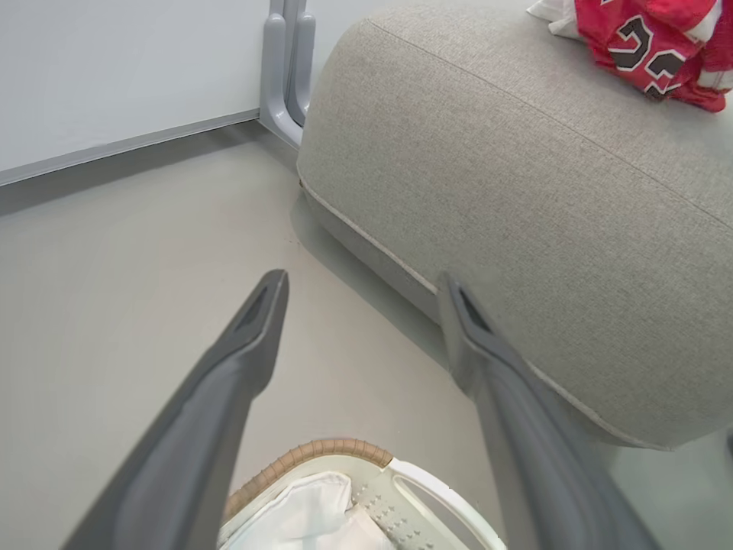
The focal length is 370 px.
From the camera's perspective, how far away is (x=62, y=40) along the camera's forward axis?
0.434 m

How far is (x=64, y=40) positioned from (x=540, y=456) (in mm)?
638

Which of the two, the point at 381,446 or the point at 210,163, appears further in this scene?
the point at 210,163

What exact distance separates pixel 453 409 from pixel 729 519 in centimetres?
41.4

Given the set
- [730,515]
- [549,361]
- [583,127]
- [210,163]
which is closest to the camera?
[583,127]

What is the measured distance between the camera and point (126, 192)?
2.003 feet

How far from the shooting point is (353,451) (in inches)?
11.53

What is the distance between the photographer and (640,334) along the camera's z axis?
1.091ft

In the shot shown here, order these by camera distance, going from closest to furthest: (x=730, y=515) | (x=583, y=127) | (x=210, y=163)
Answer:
(x=583, y=127), (x=730, y=515), (x=210, y=163)

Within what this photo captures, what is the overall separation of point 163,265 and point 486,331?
1.793 ft

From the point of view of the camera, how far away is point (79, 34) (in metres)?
0.444

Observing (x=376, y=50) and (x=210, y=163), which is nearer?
(x=376, y=50)

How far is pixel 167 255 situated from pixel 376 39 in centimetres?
40.7

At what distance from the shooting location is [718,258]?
0.293 metres

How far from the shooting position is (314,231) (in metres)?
0.658

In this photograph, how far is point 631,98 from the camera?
1.154ft

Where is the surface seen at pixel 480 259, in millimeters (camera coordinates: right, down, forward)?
(122, -17, 400)

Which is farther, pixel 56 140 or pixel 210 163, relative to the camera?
pixel 210 163

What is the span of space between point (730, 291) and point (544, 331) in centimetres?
15.0

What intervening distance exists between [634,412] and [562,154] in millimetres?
265

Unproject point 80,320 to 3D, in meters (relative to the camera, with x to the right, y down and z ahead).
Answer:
(-0.361, 0.057, 0.444)

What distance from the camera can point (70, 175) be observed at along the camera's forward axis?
601 mm

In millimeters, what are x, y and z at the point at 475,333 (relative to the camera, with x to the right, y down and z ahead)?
(28, 15, 95)
